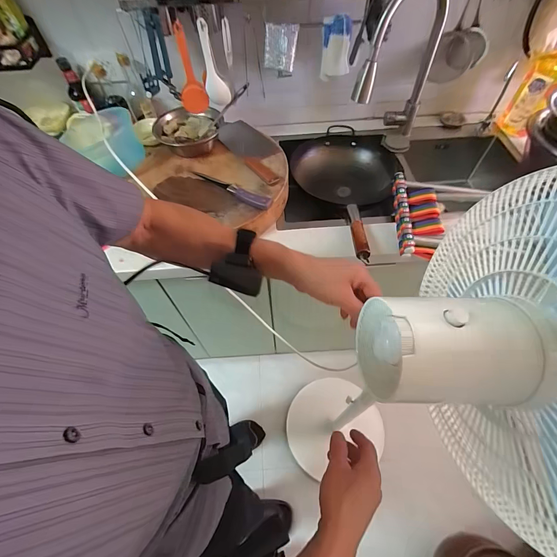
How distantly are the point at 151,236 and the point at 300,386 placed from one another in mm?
1116

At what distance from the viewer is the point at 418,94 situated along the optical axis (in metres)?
0.943

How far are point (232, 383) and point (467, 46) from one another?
1.458 meters

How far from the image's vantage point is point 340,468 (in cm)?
38.0

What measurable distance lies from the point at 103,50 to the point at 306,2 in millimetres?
585

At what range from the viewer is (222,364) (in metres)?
1.385

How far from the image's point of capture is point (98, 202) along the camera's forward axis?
12.02 inches

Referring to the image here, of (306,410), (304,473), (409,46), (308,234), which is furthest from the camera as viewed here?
(306,410)

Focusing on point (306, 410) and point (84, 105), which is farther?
point (306, 410)

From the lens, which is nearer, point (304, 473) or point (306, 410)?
point (304, 473)

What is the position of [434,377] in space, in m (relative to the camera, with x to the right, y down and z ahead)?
(0.160, 0.101, 0.306)

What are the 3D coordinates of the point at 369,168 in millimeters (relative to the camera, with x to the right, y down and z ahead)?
(312, -377, 1024)

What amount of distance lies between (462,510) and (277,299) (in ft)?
3.368

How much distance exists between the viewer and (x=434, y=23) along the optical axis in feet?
2.636

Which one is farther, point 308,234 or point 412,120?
point 412,120

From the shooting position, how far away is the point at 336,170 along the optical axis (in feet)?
3.433

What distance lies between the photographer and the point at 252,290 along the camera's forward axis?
40.2 centimetres

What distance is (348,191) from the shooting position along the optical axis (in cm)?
102.4

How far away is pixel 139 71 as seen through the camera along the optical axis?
88.1 cm

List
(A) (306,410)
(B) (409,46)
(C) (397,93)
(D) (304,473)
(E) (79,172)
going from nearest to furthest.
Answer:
1. (E) (79,172)
2. (B) (409,46)
3. (C) (397,93)
4. (D) (304,473)
5. (A) (306,410)

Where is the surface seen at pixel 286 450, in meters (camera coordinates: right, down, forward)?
(0.033, 0.689, 1.194)

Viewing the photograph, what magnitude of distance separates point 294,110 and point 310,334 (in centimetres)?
96.4

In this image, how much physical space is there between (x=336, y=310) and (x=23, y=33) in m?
1.385
